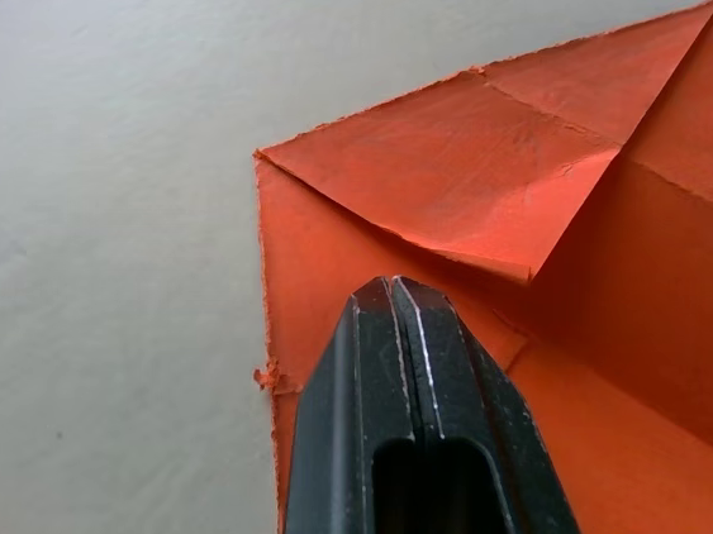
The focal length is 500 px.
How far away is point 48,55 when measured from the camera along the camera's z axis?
130 mm

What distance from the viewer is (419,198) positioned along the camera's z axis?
12.0 centimetres

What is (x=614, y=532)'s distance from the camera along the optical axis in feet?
0.275

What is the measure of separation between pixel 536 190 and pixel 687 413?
0.056m

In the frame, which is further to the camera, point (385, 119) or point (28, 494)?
point (385, 119)

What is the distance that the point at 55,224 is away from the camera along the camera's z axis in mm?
108

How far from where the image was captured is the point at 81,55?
0.131 meters

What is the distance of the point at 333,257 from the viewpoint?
112 mm

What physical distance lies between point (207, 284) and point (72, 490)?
0.043 metres

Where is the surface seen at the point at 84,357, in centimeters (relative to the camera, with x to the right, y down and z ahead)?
(-5.2, 1.7, 9.4)

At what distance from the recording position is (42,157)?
0.380 ft

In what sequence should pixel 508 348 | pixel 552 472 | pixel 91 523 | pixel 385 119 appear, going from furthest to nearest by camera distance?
pixel 385 119, pixel 508 348, pixel 91 523, pixel 552 472

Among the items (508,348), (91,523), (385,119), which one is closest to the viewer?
(91,523)

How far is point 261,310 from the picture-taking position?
0.331 ft

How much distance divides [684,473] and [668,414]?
0.011 metres

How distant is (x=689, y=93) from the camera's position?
0.424 feet

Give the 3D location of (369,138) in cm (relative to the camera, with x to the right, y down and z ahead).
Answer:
(0.3, -3.2, 12.5)

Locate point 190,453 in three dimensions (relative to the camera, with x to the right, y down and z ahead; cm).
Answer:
(-2.9, 3.2, 8.6)

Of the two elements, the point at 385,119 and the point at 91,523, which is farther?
the point at 385,119

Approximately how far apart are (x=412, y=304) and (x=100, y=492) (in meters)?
0.061

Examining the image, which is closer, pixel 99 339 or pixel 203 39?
pixel 99 339

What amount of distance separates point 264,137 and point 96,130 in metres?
0.042

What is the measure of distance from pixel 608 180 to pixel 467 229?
38 mm
